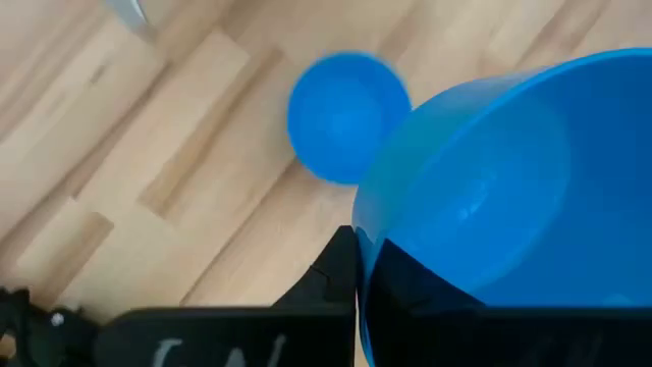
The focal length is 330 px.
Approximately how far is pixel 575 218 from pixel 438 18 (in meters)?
0.294

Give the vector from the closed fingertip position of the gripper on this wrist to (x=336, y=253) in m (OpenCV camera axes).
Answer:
(-0.008, -0.002, -0.026)

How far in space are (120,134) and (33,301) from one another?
175 millimetres

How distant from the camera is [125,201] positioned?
0.309 meters

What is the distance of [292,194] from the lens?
1.129 feet

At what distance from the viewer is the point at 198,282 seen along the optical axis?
33.4 centimetres

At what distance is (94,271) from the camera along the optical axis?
310 mm

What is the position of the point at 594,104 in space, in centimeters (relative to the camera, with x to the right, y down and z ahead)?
(8.7, -2.7, 10.6)

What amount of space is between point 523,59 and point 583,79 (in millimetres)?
347

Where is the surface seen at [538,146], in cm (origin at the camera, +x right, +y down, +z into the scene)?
(8.3, -1.6, 13.0)

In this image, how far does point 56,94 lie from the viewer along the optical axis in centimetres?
28.5

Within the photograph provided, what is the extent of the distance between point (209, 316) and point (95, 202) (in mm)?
337

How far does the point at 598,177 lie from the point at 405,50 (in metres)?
0.268

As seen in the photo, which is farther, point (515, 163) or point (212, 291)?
point (212, 291)

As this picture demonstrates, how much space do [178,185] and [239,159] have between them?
0.206 ft

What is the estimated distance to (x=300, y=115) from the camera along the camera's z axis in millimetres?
325

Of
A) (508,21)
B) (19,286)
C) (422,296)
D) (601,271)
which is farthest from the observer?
(508,21)

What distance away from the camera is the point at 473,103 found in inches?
3.16

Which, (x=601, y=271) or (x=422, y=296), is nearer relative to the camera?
(x=422, y=296)

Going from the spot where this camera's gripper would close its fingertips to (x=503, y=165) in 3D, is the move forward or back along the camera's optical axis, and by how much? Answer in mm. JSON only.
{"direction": "forward", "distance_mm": 26}

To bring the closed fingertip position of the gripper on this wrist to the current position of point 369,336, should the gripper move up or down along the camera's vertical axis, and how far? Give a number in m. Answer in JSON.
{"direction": "down", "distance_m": 0.021}

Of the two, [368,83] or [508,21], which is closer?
[368,83]

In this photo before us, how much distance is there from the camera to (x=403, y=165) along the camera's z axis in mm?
86

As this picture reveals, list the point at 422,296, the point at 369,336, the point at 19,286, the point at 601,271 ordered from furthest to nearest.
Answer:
the point at 19,286
the point at 601,271
the point at 369,336
the point at 422,296

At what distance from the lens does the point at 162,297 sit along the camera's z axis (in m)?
0.328

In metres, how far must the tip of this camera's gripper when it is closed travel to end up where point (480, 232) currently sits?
0.068

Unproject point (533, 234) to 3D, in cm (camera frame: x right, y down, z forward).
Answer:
(9.1, 2.1, 14.6)
